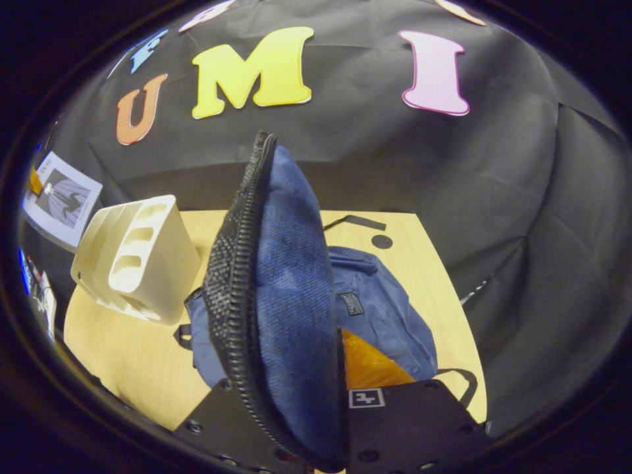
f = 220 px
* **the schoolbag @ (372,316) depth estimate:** 13.0 in
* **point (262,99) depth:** 17.9 in
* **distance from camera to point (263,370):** 1.9 in
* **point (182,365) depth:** 10.9 in
